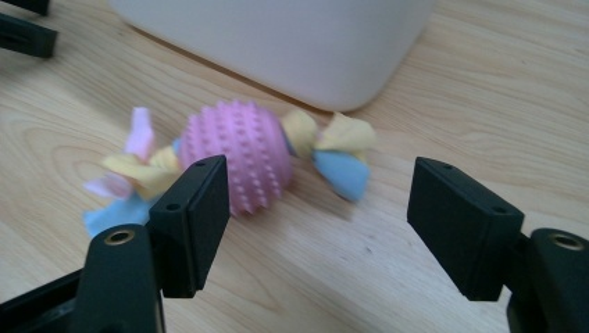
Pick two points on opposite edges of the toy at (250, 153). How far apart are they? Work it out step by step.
Physical size: about 13.1 cm
Edges: (107, 172), (374, 137)
Size in the image = sqrt((374 - 107)^2 + (172 - 137)^2) = 269 px
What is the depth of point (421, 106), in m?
0.21
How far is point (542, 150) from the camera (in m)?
0.19
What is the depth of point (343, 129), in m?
0.16
